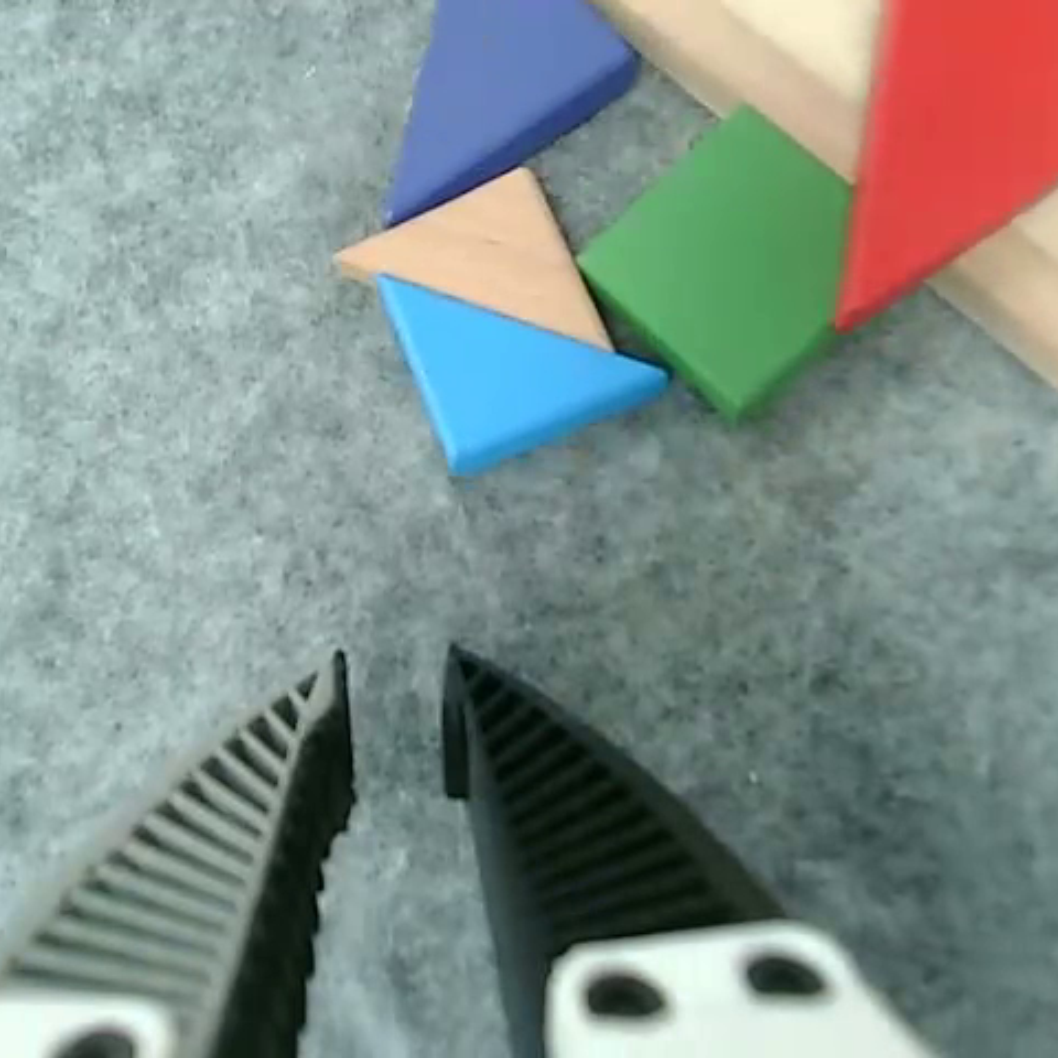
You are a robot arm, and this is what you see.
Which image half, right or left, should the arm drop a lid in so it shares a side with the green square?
Right.
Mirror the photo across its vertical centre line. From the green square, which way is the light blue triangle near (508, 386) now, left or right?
Right.
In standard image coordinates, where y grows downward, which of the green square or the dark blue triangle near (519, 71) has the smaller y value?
The dark blue triangle.
